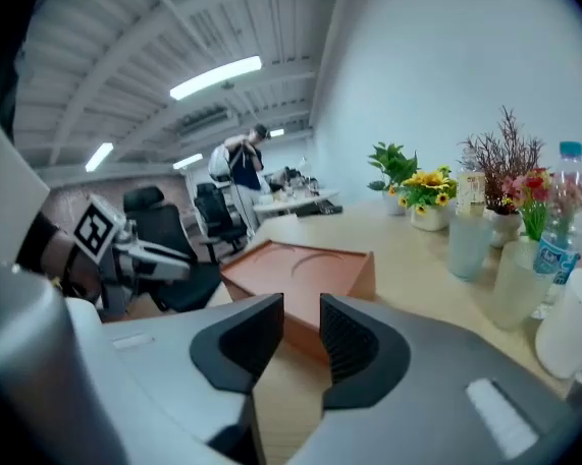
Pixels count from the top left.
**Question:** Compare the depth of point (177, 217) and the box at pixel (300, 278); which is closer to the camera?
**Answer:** The box at pixel (300, 278) is closer.

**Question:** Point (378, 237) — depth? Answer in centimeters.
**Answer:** That's 41.5 cm.

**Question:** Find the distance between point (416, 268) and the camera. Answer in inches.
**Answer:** Roughly 9.9 in.

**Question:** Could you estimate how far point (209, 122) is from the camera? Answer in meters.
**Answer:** I'd estimate 3.176 m.

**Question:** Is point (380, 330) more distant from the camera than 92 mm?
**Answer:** nope

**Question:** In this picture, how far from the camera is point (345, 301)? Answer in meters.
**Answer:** I'd say 0.093 m.

